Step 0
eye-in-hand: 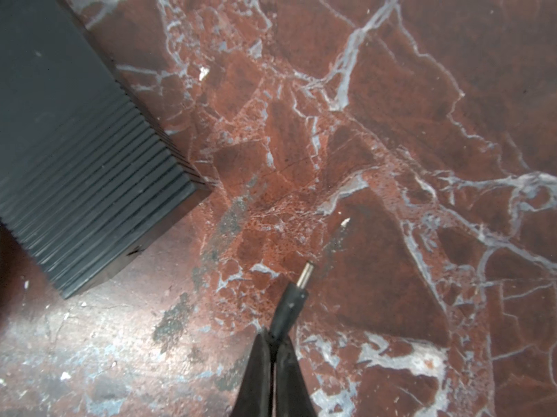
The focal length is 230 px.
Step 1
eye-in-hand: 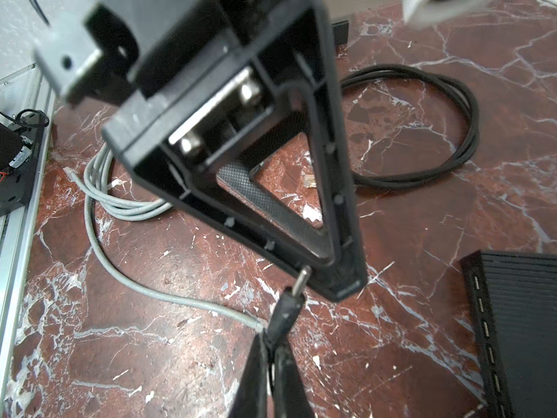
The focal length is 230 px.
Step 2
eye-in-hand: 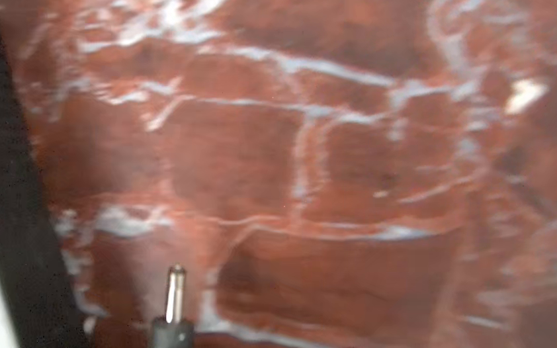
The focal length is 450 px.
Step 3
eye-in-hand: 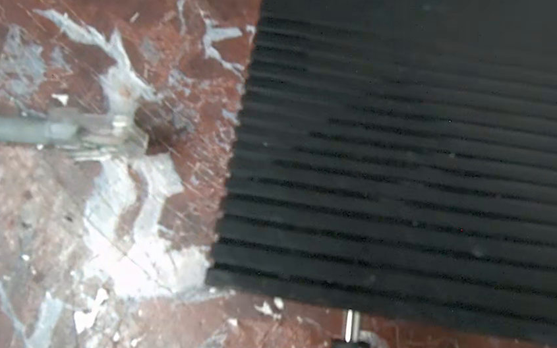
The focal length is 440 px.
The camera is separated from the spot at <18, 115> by 0.140 metres.
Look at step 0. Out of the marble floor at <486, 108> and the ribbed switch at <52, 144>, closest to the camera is the ribbed switch.
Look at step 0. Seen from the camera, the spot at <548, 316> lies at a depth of 0.142 metres.
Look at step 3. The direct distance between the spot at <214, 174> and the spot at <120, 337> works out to 0.049 metres.
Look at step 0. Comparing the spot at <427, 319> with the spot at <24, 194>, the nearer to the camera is the spot at <24, 194>.
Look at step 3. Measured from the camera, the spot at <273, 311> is 0.124 metres away.
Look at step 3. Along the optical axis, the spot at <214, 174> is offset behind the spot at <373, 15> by 0.041 metres.
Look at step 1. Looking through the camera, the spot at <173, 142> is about 0.064 metres away.
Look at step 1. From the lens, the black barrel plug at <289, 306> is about 0.082 metres away.
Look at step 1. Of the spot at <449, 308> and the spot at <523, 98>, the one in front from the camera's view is the spot at <449, 308>.
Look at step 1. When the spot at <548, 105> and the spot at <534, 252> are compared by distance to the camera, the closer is the spot at <534, 252>.
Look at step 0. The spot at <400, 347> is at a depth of 0.132 metres.
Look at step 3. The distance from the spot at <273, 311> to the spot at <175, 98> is 0.063 metres.
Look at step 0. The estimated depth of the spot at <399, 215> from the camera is 0.131 metres.
